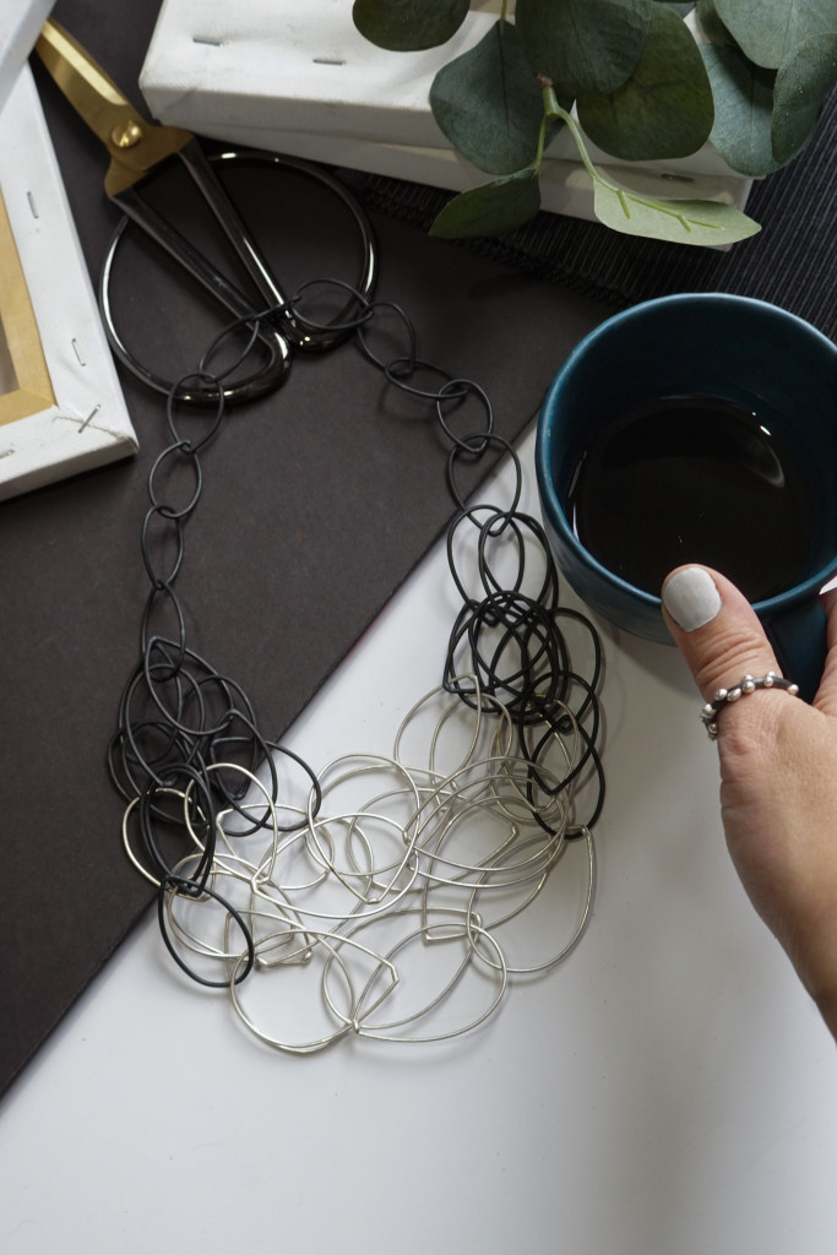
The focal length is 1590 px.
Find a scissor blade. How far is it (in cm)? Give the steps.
Location: (107, 109)
Edges: (42, 30), (152, 167)
Span in the image = √((152 − 42)² + (167 − 30)²) = 176 px
Physical span ≈ 5.7 cm
Distance from the camera = focal length × physical span ÷ span in the image = 1590 × 5.7 ÷ 176 = 51.5 cm
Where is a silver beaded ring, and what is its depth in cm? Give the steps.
Location: (740, 693)
Edges: (700, 717), (791, 680)
Span in the image = √((791 − 700)² + (717 − 680)²) = 98 px
Physical span ≈ 2.5 cm
Distance from the camera = focal length × physical span ÷ span in the image = 1590 × 2.5 ÷ 98 = 40.6 cm
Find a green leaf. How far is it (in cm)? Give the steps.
Location: (670, 217)
Edges: (593, 205), (760, 229)
Span in the image = √((760 − 593)² + (229 − 205)²) = 169 px
Physical span ≈ 4.8 cm
Distance from the camera = focal length × physical span ÷ span in the image = 1590 × 4.8 ÷ 169 = 45.2 cm
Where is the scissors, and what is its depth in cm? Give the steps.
Location: (181, 147)
Edges: (43, 27), (303, 351)
Span in the image = √((303 − 43)² + (351 − 27)²) = 415 px
Physical span ≈ 13.4 cm
Distance from the camera = focal length × physical span ÷ span in the image = 1590 × 13.4 ÷ 415 = 51.3 cm
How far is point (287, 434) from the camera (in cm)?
50.1
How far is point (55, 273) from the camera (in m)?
0.50
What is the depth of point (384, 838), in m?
0.47
